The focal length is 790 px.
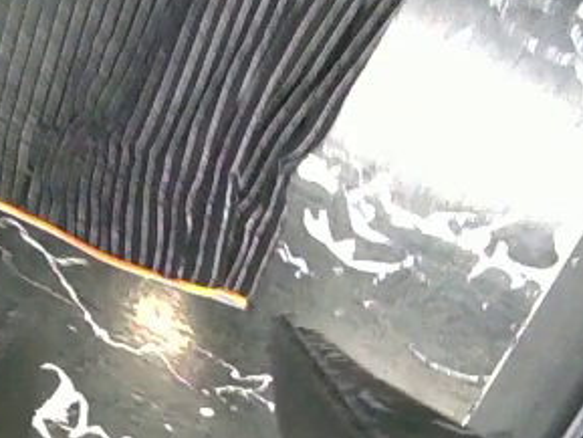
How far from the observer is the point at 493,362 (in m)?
0.284

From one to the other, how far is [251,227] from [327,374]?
161mm

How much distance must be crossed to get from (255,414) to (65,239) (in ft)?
0.300

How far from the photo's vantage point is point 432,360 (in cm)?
28.2

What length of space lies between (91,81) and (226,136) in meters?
0.050

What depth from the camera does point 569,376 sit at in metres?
0.288

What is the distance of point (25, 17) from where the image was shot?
0.257 metres

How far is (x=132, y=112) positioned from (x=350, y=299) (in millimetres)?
99

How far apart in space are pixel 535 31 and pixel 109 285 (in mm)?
165

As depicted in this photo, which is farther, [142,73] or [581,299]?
[581,299]

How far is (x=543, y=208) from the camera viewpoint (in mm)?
278

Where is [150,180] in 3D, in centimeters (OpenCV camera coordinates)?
(-4.9, -1.3, 26.7)

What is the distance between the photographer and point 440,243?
277 mm

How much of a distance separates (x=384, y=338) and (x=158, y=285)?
8.0 cm

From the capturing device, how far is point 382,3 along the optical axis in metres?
0.265

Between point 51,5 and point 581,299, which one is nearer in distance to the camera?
point 51,5

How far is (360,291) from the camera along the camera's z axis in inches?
10.92

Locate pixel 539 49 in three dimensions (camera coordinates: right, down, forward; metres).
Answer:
(0.079, -0.055, 0.271)

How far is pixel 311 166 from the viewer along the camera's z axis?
0.888 feet

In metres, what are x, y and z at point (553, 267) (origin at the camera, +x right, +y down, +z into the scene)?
(0.087, 0.016, 0.281)
